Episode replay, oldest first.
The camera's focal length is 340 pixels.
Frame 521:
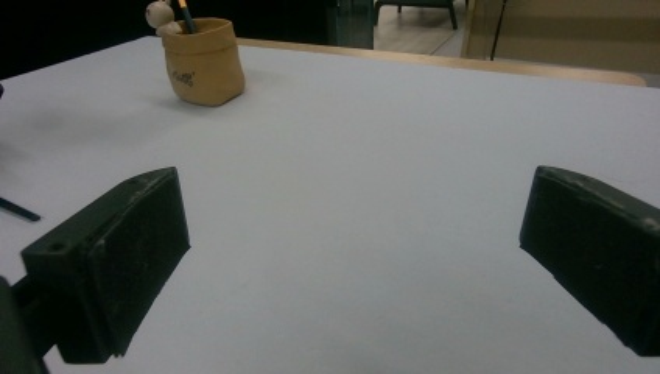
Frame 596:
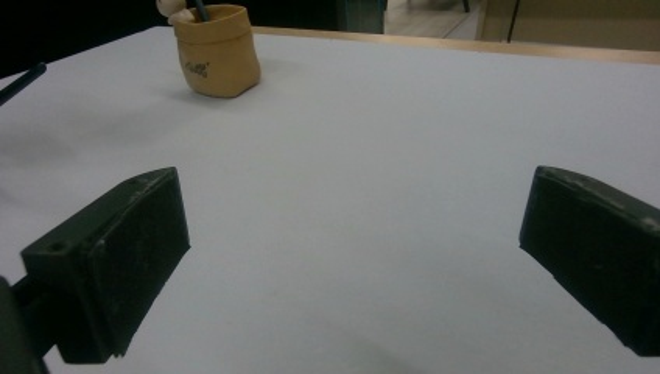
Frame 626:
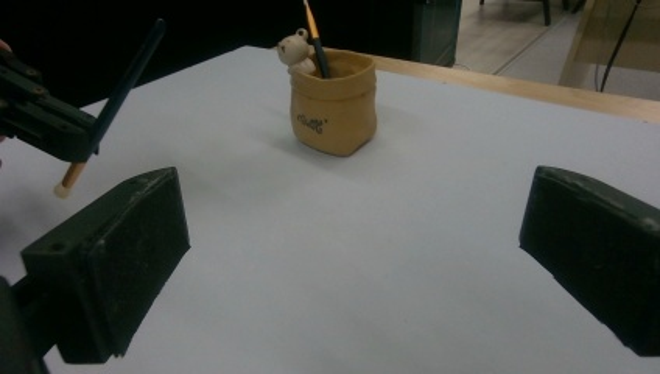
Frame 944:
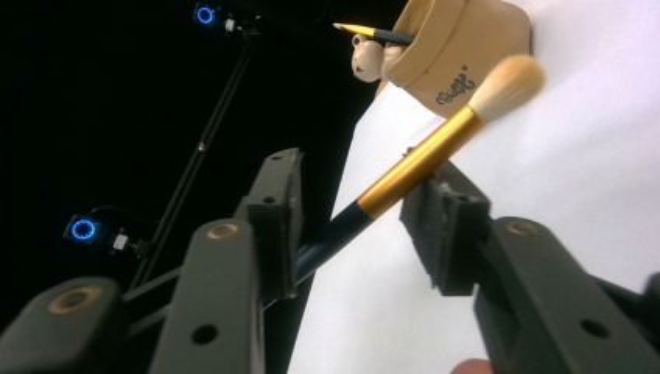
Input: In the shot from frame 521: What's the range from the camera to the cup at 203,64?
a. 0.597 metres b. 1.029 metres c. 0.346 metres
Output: c. 0.346 metres
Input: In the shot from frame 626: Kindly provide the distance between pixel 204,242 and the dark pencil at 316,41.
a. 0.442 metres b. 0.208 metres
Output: b. 0.208 metres
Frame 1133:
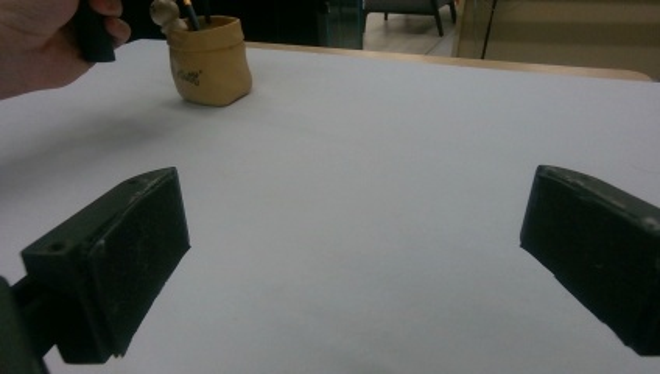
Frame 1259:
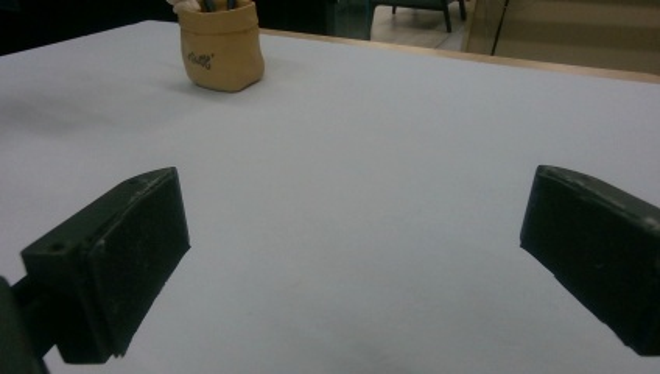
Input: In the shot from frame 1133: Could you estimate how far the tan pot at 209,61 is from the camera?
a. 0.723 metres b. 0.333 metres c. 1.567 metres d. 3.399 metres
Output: b. 0.333 metres
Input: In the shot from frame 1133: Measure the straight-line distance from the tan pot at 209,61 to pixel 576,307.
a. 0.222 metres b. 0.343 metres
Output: b. 0.343 metres
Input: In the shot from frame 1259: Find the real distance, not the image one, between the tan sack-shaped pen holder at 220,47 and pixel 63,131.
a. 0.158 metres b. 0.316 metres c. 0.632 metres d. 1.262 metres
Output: a. 0.158 metres
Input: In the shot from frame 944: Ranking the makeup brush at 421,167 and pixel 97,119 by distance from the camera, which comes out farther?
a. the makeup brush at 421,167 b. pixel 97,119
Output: b. pixel 97,119
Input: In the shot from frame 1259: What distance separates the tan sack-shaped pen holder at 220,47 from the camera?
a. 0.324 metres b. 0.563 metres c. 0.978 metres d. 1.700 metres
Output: a. 0.324 metres
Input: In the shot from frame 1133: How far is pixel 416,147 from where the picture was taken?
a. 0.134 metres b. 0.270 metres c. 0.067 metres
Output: b. 0.270 metres
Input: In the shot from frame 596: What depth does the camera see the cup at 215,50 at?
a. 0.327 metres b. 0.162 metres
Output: a. 0.327 metres
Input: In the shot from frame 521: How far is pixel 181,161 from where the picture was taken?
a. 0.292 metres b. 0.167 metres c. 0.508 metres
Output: a. 0.292 metres
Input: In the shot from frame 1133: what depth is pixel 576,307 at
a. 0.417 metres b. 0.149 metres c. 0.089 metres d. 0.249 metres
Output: b. 0.149 metres
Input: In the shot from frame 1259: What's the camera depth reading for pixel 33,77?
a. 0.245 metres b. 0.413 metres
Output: b. 0.413 metres
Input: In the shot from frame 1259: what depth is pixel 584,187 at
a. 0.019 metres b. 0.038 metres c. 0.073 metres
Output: c. 0.073 metres
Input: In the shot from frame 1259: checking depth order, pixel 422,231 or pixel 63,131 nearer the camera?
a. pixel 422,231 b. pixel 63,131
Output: a. pixel 422,231
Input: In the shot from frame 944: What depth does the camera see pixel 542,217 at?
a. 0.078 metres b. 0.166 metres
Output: b. 0.166 metres
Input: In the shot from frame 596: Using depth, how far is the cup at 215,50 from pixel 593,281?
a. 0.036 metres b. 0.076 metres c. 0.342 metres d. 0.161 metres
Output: c. 0.342 metres
